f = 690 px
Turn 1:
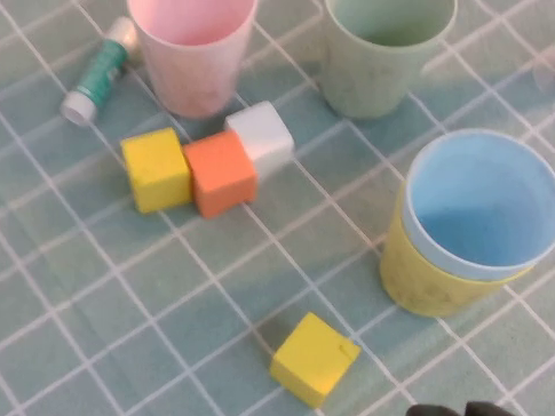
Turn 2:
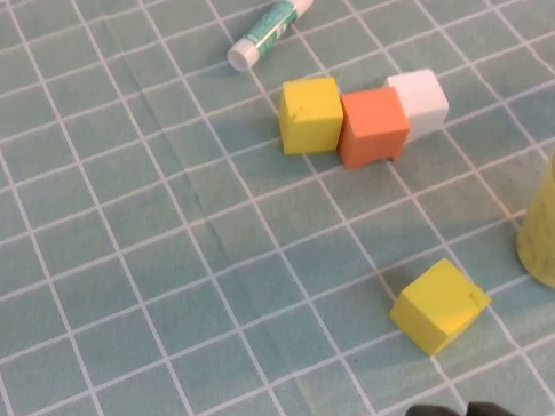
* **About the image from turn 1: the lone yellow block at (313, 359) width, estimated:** 3.6 centimetres.
